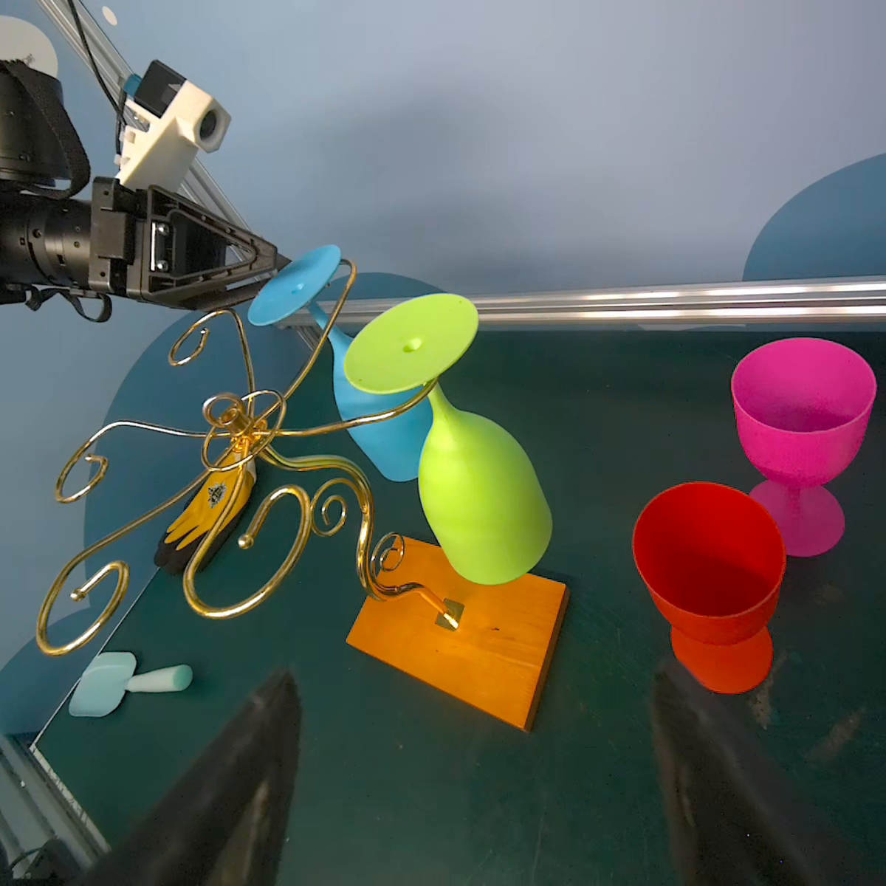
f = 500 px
Suppose you stand behind the camera facing the same way. Which shoulder, left or right, is the pink goblet closer to?
right
Right or left: which direction should I push the pink goblet to widen its gap from the photo's centre line?
right
